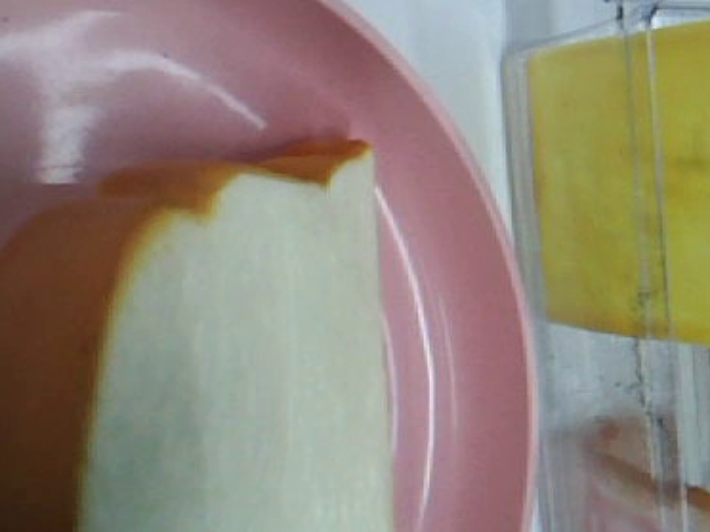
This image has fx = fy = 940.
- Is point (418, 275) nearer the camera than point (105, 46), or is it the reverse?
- point (105, 46)
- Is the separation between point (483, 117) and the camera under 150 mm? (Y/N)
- N
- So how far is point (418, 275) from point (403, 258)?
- about 6 mm
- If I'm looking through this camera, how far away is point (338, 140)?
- about 206 mm
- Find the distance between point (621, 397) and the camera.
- about 258 mm
